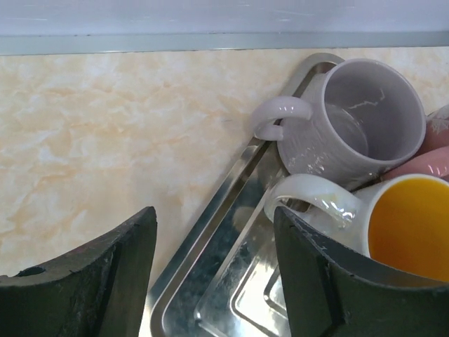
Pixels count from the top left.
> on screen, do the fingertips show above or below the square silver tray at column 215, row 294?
Above.
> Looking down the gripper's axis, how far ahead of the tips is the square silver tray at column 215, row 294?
Approx. 0.6 cm.
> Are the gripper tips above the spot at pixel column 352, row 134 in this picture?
No.
